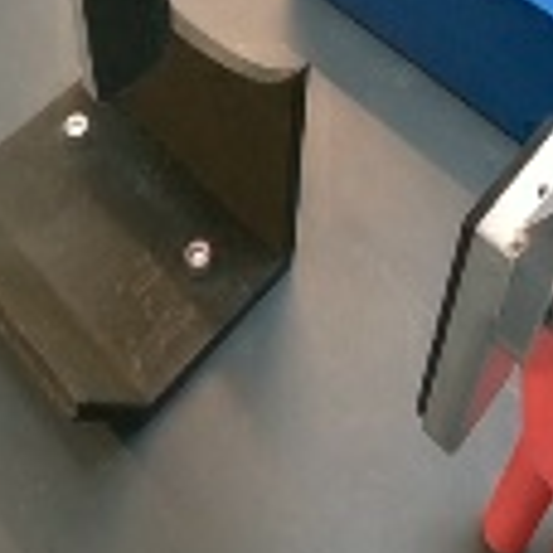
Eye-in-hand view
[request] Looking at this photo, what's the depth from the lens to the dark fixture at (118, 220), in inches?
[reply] 11.9 inches
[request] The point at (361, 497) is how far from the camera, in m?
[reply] 0.257 meters
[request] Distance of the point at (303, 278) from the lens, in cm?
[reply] 30.1 centimeters
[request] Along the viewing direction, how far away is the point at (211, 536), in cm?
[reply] 24.7 centimeters
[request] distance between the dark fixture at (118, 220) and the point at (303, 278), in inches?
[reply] 3.0 inches
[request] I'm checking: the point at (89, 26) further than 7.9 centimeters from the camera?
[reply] yes
